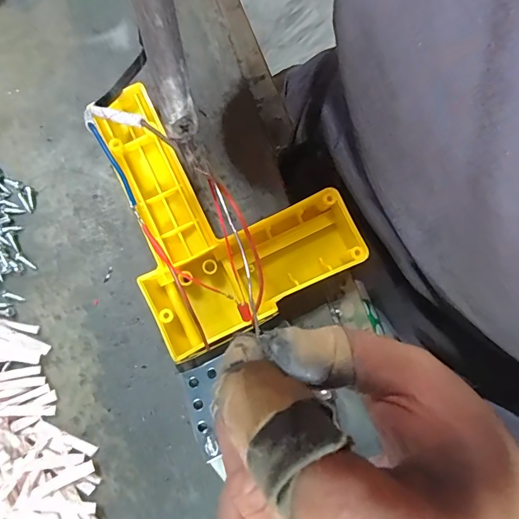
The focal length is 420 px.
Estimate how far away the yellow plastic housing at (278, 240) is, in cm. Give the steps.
Edges: (136, 82), (263, 320)
Real span ≈ 15.3 cm
Span in pixels = √((263 − 136)² + (320 − 82)²) = 270 px
Distance = focal length × real span / span in pixels = 420 × 15.3 / 270 = 23.8 cm
